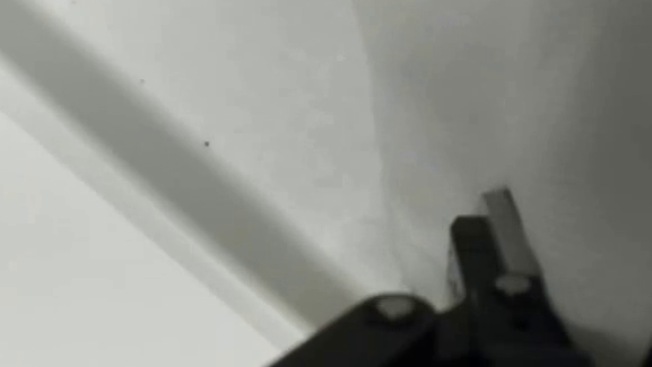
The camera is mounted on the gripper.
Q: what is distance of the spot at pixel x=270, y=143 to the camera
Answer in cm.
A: 23.9
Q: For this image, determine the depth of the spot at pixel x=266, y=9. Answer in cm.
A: 22.3
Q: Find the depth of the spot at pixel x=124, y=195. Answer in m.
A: 0.243
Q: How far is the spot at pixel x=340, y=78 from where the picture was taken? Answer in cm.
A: 22.7
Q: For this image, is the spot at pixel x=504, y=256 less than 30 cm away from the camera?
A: yes
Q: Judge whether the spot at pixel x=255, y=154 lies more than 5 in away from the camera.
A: yes
